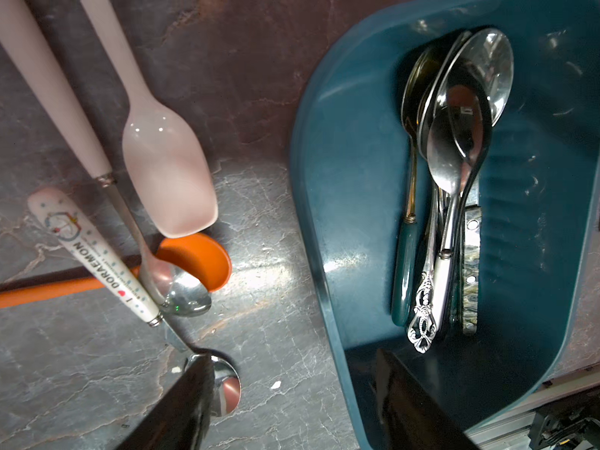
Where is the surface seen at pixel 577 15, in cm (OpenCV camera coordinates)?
(12.2, -8.6, 11.3)

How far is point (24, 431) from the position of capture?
0.162 m

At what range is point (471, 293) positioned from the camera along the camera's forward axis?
20.5 centimetres

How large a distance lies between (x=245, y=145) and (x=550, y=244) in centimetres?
20.3

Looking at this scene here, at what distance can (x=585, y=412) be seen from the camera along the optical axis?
35.0 cm

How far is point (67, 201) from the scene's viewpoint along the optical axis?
0.113 metres

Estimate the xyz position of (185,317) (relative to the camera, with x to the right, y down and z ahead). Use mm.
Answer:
(-76, 57, 166)

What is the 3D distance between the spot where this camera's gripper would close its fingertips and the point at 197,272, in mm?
84

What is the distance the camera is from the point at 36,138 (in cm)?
12.0

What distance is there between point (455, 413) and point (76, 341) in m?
0.260

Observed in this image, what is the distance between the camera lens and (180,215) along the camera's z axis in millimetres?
134

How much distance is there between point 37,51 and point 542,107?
0.252 meters

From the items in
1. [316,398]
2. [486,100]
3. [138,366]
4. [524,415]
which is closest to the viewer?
[486,100]

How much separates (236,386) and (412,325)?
14.0cm

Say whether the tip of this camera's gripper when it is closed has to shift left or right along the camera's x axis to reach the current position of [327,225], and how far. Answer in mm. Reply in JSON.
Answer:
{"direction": "right", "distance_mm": 20}

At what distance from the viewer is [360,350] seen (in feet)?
0.712

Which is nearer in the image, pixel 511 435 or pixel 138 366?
pixel 138 366

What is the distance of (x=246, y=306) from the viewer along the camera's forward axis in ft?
0.586

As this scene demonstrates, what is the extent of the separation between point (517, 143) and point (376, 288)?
13.1 cm

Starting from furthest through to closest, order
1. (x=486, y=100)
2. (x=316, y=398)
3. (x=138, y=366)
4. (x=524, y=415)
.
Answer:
1. (x=524, y=415)
2. (x=316, y=398)
3. (x=138, y=366)
4. (x=486, y=100)

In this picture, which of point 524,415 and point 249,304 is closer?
point 249,304

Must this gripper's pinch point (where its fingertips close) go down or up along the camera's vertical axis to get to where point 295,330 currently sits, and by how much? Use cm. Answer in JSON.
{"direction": "down", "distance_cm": 2.7}

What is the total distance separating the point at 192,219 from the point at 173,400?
8.4 centimetres

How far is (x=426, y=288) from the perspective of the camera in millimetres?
195

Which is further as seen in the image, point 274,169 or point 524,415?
point 524,415

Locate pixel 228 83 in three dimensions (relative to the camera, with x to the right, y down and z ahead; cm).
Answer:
(-3.9, -7.1, 13.5)

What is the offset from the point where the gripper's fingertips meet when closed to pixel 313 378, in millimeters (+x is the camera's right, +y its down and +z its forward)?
(13, 73, 122)
